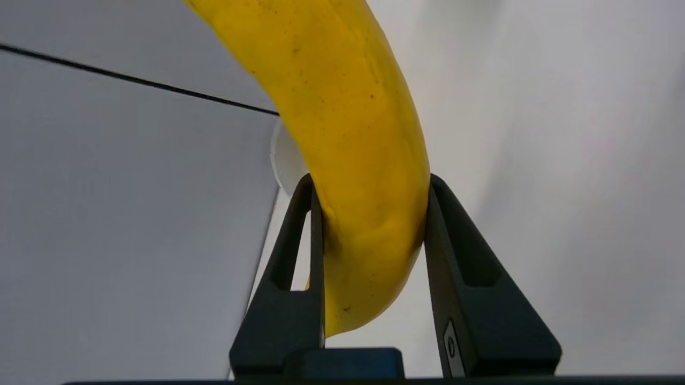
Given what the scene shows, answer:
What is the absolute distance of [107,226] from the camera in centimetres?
29.0

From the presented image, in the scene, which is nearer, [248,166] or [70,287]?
[70,287]

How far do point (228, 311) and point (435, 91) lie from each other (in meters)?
0.37

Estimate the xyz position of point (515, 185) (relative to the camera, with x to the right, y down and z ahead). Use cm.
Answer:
(15.5, -0.4, 30.2)

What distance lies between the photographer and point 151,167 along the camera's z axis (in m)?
0.30

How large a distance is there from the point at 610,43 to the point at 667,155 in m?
0.09

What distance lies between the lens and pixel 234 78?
335 millimetres

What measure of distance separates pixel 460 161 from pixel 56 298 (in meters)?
0.37

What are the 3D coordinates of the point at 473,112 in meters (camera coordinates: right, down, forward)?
(0.125, -0.072, 0.320)

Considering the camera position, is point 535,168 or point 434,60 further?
point 434,60

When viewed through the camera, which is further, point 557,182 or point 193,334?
point 193,334

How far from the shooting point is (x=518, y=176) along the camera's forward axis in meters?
0.30

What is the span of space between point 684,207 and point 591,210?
0.175 feet

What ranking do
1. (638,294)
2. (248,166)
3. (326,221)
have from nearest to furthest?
(326,221), (638,294), (248,166)

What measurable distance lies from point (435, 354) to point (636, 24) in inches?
12.86

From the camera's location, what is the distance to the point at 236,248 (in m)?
0.43

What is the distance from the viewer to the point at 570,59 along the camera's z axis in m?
0.28

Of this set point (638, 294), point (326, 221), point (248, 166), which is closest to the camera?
point (326, 221)

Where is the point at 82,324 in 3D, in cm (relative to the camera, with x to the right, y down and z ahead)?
(-22.8, 12.0, 30.4)

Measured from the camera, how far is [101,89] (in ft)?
0.82

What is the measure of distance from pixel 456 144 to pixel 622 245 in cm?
15.2

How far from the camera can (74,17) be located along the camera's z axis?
222 millimetres

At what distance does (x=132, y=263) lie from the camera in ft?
1.06
